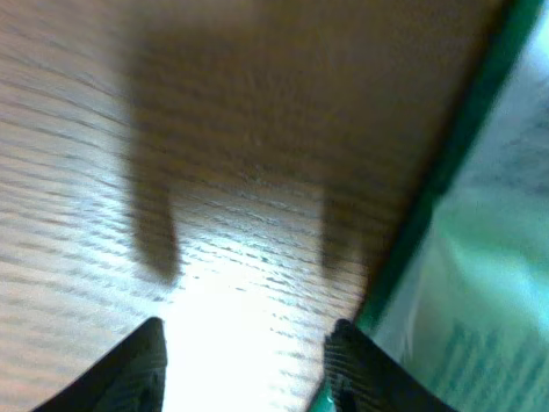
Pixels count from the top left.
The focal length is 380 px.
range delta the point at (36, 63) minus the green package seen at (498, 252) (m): -0.024
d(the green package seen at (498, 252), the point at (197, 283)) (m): 0.081
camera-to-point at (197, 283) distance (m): 0.104
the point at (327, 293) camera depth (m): 0.110
